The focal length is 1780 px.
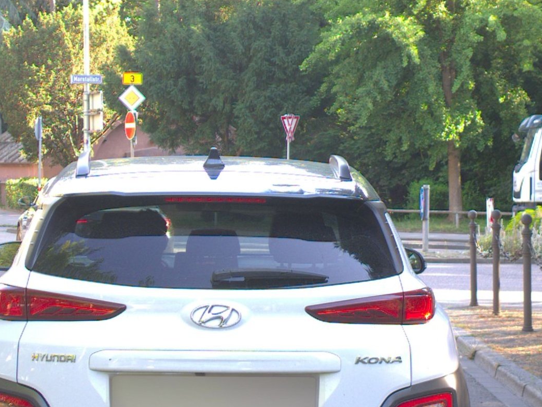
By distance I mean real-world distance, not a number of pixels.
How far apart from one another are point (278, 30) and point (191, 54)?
107 inches

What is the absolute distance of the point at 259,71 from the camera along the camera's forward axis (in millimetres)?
51150

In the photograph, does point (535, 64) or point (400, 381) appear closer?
point (400, 381)

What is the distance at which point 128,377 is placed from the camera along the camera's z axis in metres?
5.50

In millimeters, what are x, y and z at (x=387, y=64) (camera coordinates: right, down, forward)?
(3280, -3871, 49914)

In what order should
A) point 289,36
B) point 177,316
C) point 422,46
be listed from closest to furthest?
point 177,316 → point 422,46 → point 289,36

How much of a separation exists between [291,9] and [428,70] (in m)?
4.40

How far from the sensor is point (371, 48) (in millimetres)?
49270

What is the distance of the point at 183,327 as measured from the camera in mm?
5493

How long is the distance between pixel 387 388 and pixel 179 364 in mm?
656

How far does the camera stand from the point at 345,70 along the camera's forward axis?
5463 cm

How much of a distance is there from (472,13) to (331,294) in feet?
148

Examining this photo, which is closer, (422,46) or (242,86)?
(422,46)

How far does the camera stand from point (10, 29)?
72.8 metres

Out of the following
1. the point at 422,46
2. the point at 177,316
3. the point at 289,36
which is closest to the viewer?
the point at 177,316

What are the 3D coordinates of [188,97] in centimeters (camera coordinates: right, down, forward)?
(-241, -308, 5196)

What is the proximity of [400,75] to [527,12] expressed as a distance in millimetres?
3866

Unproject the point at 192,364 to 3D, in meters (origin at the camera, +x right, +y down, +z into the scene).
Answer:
(-0.24, 0.49, 5.45)

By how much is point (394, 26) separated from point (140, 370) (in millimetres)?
43366

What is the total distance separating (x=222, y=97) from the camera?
51.9 metres

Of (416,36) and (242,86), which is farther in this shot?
(242,86)

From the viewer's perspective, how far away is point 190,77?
2059 inches

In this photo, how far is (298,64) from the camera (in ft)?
166
